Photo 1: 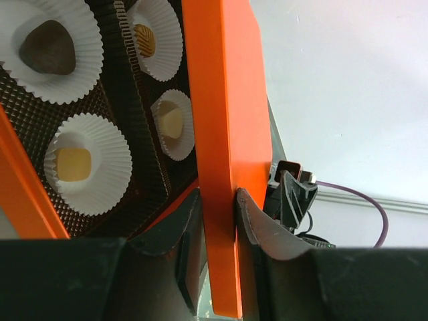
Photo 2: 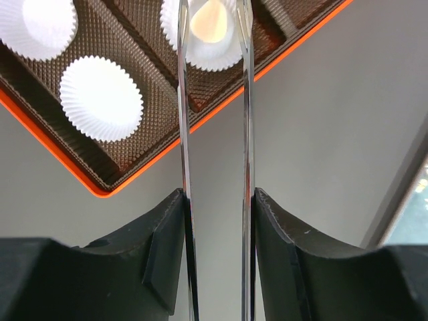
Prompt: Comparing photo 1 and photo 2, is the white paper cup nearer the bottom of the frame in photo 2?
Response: no

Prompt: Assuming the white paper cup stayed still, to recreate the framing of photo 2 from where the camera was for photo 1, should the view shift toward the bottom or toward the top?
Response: toward the bottom

